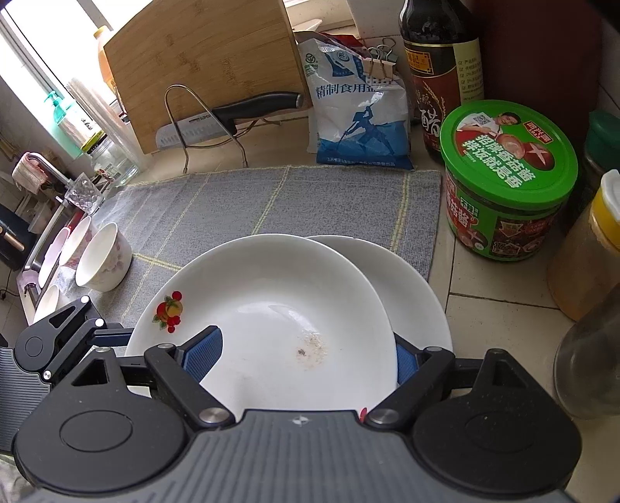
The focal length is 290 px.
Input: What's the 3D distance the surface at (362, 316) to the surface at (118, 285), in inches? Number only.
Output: 14.3
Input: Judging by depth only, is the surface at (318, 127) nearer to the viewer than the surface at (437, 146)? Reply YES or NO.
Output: NO.
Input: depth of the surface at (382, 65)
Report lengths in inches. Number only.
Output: 8.7
